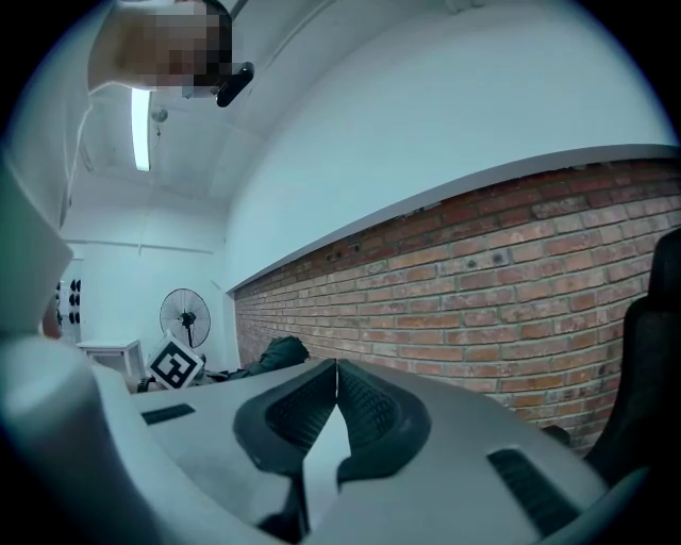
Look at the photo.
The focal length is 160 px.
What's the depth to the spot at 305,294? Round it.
39 inches.
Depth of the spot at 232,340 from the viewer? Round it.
82 inches.
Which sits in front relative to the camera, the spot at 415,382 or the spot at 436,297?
The spot at 415,382.
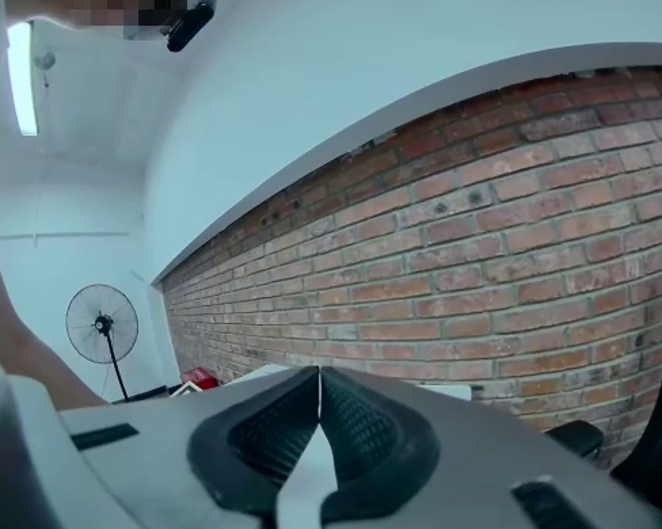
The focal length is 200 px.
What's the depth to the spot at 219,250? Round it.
41 inches.
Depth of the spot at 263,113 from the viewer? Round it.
23 inches.
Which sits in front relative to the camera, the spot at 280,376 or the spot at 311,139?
The spot at 280,376.
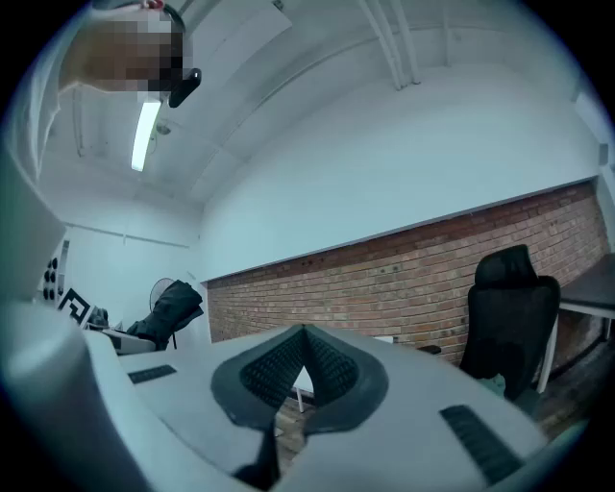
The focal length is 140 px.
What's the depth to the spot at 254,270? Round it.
63 inches.
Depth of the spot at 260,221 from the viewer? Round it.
57 inches.
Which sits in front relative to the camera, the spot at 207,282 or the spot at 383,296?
The spot at 383,296.
